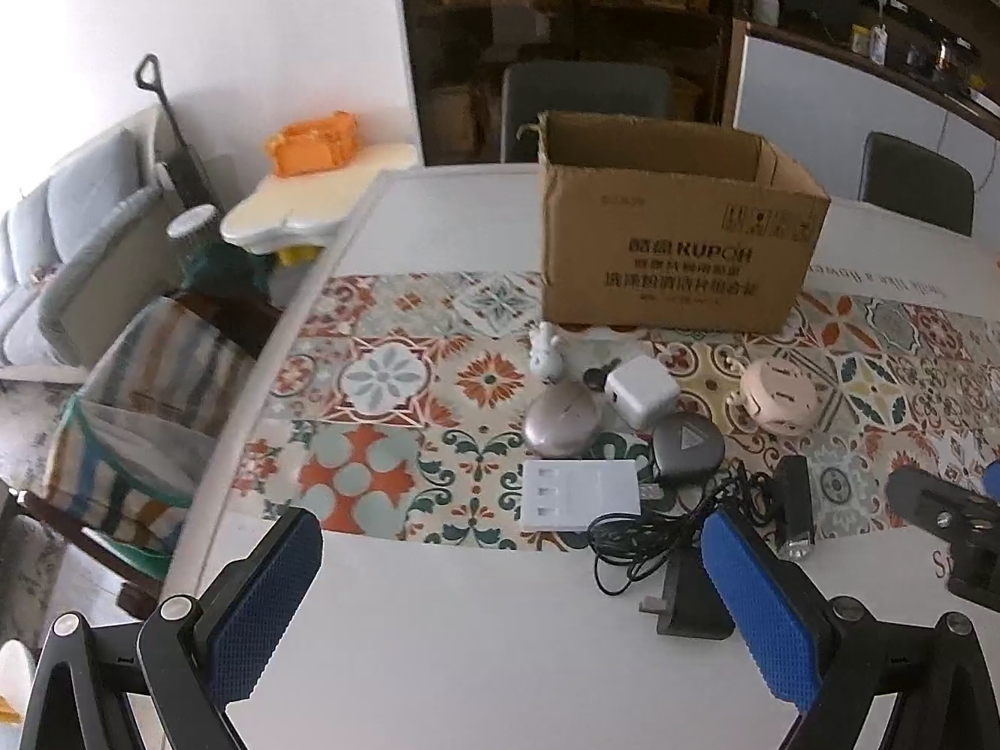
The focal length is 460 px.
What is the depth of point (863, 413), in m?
0.32
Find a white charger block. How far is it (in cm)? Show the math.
Location: (639, 386)
Edge pixels: (623, 362), (660, 417)
Size in the image = √((660 - 623)² + (417 - 362)²) = 66 px
Physical size ≈ 5.0 cm
Distance from the camera = focal length × physical size / size in the image = 460 × 5.0 / 66 = 34.8 cm
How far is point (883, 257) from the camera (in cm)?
49.4
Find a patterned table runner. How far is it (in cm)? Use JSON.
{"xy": [389, 424], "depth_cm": 34.6}
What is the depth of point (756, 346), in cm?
38.3
